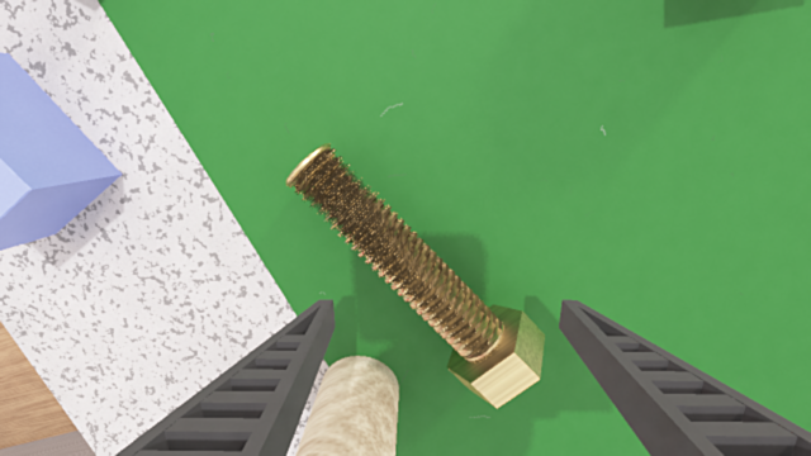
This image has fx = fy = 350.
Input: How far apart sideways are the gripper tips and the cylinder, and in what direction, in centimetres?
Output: 3 centimeters to the left
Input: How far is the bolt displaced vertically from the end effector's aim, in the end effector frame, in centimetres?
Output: 1 centimeter up
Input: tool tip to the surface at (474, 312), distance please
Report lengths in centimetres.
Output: 2 centimeters
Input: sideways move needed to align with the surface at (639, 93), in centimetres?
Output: 7 centimeters to the right
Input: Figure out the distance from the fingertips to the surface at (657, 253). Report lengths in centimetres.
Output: 9 centimeters
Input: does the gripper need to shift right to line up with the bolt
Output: no
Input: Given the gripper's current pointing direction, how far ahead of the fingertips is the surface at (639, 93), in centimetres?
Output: 3 centimeters
